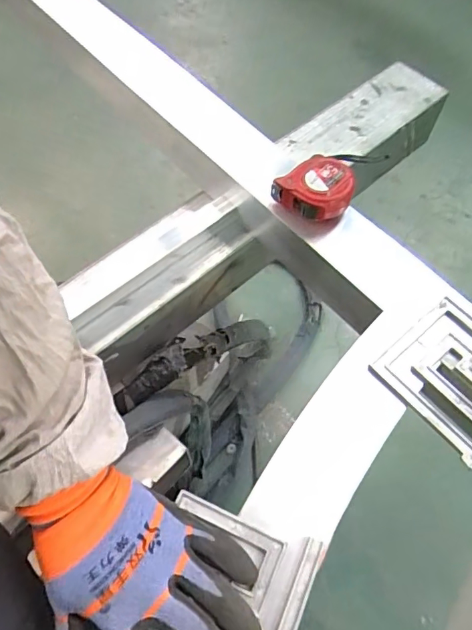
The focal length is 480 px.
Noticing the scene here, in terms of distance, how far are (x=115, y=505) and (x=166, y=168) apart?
1.09m

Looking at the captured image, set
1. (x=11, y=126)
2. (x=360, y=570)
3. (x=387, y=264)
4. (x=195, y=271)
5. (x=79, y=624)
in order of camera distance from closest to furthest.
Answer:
(x=79, y=624) < (x=387, y=264) < (x=195, y=271) < (x=360, y=570) < (x=11, y=126)

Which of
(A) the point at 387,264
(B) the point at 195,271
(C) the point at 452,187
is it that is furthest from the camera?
(C) the point at 452,187

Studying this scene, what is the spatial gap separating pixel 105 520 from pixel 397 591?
708mm

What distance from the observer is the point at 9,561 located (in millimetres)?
366

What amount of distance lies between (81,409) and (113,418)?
2.11 inches

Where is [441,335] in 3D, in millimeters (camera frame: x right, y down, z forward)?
(189, 19, 442)

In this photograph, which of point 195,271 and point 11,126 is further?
point 11,126

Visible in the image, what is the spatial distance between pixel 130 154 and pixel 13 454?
113.8 cm

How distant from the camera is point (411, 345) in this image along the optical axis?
44.0 cm

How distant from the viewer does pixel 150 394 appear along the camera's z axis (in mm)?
577

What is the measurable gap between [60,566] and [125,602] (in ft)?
0.16

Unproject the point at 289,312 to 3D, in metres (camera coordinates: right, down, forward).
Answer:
(0.125, -0.005, 1.117)

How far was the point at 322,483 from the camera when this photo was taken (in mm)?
390

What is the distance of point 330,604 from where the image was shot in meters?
0.83

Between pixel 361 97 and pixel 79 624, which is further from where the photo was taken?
pixel 361 97

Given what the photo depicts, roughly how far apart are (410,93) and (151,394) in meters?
0.56

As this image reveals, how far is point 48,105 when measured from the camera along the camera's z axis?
1.37 m

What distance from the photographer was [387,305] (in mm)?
458

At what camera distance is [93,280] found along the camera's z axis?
583mm

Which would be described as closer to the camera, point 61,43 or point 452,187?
point 61,43

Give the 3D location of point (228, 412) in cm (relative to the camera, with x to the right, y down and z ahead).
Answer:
(-1.5, 19.3, 95.1)

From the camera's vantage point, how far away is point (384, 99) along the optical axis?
0.70m
